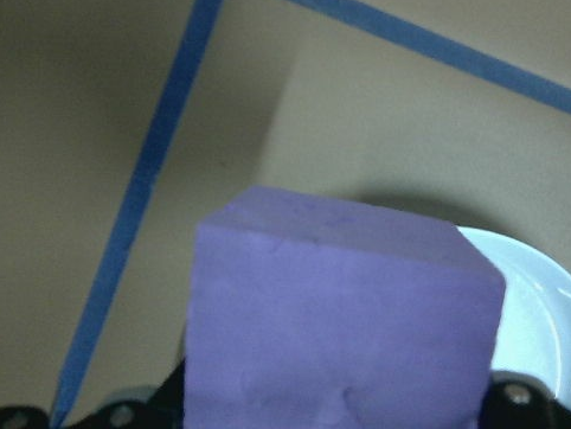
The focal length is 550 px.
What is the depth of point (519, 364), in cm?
25.9
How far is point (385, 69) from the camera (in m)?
0.231
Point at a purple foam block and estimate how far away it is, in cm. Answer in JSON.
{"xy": [342, 315], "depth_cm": 11.3}
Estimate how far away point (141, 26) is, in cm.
22.0
